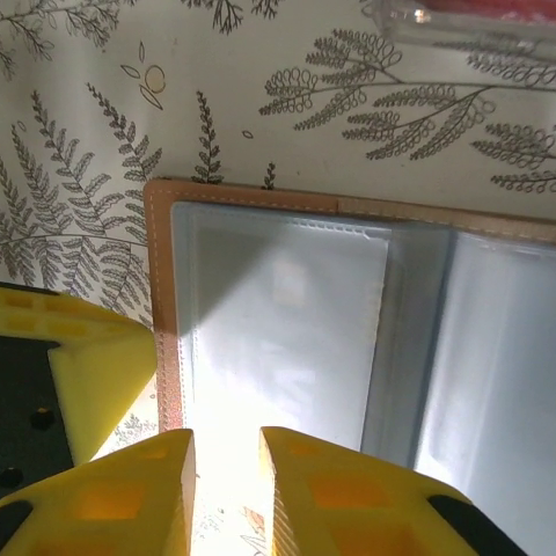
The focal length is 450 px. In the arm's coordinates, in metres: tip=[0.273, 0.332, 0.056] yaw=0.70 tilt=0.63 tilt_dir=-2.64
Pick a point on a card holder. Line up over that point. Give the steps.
Card holder: pixel (312, 335)
Spot straight below the gripper: (297, 381)
Error right in the picture ≈ 0.004 m
Error up in the picture ≈ 0.015 m
Picture right, in the arm's axes = (cos(yaw), sin(yaw)) = (cos(0.70), sin(0.70)) = (0.765, 0.644)
Picture up, in the arm's axes = (-sin(yaw), cos(yaw)) = (-0.644, 0.765)
Move = error right · picture right + error up · picture up = 0.004 · (0.765, 0.644) + 0.015 · (-0.644, 0.765) = (-0.007, 0.014) m
Target = tip + move = (0.273, 0.332) + (-0.007, 0.014) = (0.266, 0.346) m
Length of the move = √((-0.007)² + 0.014²) = 0.016 m
Lined up to begin with (within 0.02 m)? 0.016 < 0.02, so yes
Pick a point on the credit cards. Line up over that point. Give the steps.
Credit cards: pixel (490, 19)
Spot straight below the gripper: (297, 381)
Error right in the picture ≈ 0.031 m
Error up in the picture ≈ 0.082 m
Picture right, in the arm's axes = (cos(yaw), sin(yaw)) = (cos(0.70), sin(0.70)) = (0.765, 0.644)
Picture up, in the arm's axes = (-sin(yaw), cos(yaw)) = (-0.644, 0.765)
Move = error right · picture right + error up · picture up = 0.031 · (0.765, 0.644) + 0.082 · (-0.644, 0.765) = (-0.029, 0.083) m
Target = tip + move = (0.273, 0.332) + (-0.029, 0.083) = (0.244, 0.415) m
Length of the move = √((-0.029)² + 0.083²) = 0.088 m
Lined up to begin with (within 0.02 m)? 0.088 ≥ 0.02, so no
